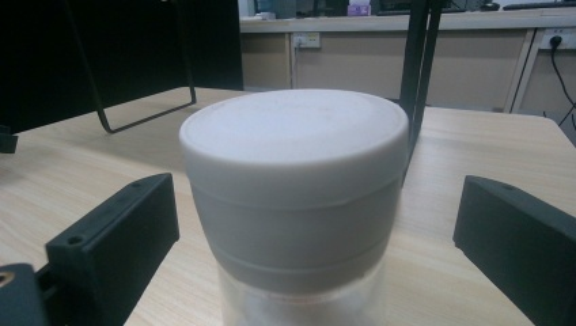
Prompt: How far into the scene is the spot at <318, 71>, counting from the camera? No need to be exact. Spell it out.
Response: one hundred eighty-four centimetres

Prompt: Which is closest to the camera between the spot at <68, 155> and the spot at <480, 284>?
Response: the spot at <480, 284>

Prompt: how far is it the spot at <396, 34> to the spot at <68, 155>
No need to be exact. Spell it out.
Response: one hundred fifty-seven centimetres

Prompt: Which of the spot at <396, 34> and the spot at <492, 257> is the camera farther from?
Response: the spot at <396, 34>

